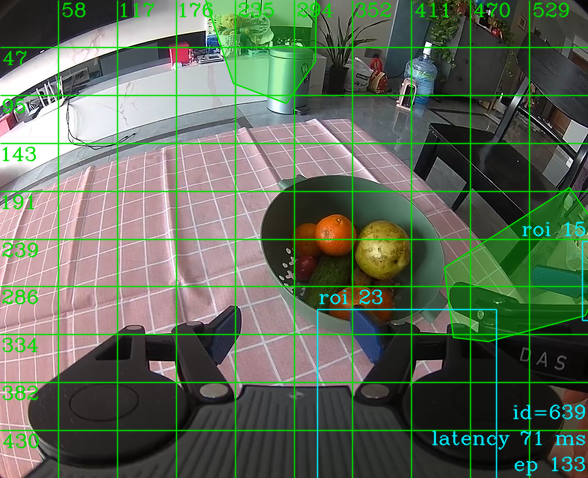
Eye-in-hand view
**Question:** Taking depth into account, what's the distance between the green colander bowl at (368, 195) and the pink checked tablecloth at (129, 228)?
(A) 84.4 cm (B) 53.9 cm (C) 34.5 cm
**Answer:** (C)

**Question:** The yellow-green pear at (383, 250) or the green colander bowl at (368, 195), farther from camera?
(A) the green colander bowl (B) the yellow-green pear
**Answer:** (A)

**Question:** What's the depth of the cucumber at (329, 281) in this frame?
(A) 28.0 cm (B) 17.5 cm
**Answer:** (A)

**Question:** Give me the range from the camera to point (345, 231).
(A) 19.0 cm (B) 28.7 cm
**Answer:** (B)

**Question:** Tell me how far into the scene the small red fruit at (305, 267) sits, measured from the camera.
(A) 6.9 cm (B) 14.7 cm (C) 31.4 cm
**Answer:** (C)

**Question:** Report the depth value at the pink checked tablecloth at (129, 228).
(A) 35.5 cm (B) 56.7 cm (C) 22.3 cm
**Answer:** (A)

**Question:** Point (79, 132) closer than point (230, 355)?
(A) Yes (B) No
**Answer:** (B)

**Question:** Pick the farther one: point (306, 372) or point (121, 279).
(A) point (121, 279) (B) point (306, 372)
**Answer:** (A)

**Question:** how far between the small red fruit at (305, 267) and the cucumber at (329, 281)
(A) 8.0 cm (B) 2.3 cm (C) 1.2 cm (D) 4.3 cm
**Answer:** (D)

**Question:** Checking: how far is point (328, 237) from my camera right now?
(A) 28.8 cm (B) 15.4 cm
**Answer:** (A)

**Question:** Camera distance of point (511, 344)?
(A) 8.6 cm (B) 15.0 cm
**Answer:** (A)

